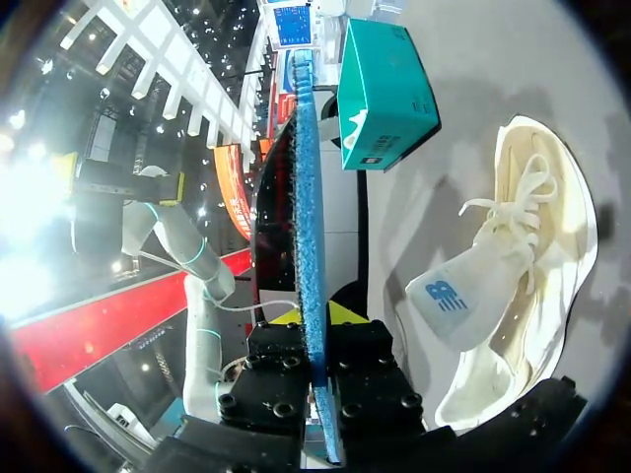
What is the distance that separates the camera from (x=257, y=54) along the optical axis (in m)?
5.771

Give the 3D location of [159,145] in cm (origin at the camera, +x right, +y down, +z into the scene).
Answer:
(-431.7, -219.4, 408.0)

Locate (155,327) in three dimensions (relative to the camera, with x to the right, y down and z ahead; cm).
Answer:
(-433.3, 266.0, 374.4)

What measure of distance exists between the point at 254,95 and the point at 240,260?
5.743 meters

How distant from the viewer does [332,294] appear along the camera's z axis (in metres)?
2.521

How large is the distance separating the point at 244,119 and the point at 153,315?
6592 millimetres

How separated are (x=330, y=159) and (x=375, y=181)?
1.944m

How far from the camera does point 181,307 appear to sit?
4.526 metres

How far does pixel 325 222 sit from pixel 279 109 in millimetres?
5363

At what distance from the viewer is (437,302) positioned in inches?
4.00

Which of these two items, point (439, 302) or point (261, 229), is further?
point (261, 229)

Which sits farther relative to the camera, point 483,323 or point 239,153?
point 239,153

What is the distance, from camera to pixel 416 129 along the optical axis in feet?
1.105

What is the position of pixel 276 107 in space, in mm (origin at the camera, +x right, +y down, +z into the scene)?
(-1441, -3972, 6080)

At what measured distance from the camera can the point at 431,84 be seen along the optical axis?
289 mm

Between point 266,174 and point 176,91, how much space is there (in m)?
5.014

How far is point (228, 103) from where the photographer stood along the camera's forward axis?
19.305ft

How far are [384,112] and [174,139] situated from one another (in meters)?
6.417

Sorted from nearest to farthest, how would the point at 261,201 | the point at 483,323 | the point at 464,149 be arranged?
the point at 483,323 < the point at 464,149 < the point at 261,201

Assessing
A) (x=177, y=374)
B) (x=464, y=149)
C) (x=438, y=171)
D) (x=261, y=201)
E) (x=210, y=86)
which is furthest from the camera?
(x=210, y=86)

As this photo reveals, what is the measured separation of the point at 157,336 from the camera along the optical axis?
3.740 meters

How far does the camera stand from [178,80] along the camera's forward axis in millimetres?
3986

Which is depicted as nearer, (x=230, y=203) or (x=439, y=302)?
(x=439, y=302)
